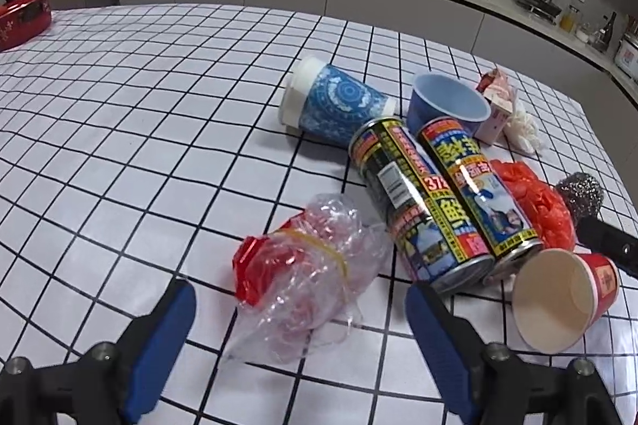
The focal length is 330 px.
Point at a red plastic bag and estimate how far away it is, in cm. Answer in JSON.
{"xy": [543, 205], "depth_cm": 20.6}
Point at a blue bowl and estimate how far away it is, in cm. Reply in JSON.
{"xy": [437, 95], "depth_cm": 31.5}
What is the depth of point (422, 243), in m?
0.182
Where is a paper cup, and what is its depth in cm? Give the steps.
Pixel: (326, 102)
Opposite edges: (321, 138), (351, 76)
Size in pixels = √((351 - 321)² + (138 - 76)²) = 69 px
True size ≈ 5.7 cm
Distance = focal length × true size / size in pixels = 330 × 5.7 / 69 = 27.3 cm
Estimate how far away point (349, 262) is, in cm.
16.8
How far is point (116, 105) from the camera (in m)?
0.317
